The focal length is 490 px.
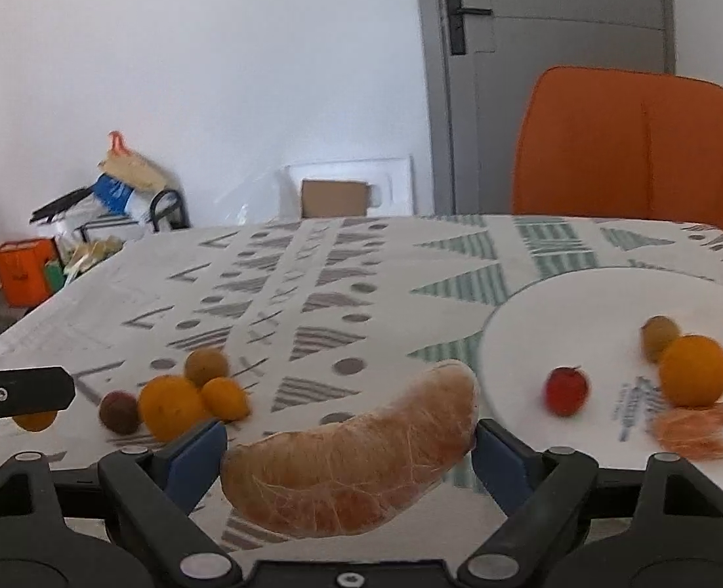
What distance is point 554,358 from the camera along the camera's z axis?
0.833ft

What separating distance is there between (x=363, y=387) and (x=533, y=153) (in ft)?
1.649

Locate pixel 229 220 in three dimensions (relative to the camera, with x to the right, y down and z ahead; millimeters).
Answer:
(-465, -260, 1676)

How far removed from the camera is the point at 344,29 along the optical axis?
1.489 m

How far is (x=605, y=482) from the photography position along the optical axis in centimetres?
8.1

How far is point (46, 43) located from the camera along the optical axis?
5.346ft

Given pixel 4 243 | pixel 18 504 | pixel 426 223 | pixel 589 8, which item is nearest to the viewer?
pixel 18 504

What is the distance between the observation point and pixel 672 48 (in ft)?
4.160

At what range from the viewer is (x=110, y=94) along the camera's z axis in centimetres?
171.5

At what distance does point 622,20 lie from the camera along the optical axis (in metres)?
1.277

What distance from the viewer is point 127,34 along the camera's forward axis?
158.5 centimetres

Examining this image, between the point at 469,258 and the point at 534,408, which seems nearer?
the point at 534,408

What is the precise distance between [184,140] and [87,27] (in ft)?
2.293

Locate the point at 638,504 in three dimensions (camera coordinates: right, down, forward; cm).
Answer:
(4.6, 3.5, 6.7)

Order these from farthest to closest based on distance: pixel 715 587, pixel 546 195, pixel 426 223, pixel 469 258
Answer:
pixel 546 195, pixel 426 223, pixel 469 258, pixel 715 587

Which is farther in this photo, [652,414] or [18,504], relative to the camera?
[652,414]

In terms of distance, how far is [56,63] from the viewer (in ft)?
5.483

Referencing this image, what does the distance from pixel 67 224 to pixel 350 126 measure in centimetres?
124.4

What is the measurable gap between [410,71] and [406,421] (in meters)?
1.608

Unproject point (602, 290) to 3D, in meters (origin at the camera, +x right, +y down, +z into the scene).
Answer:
(0.151, -0.003, 0.281)

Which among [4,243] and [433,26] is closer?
[433,26]

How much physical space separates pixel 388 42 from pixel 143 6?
0.972 metres

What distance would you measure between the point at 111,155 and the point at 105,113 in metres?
0.215
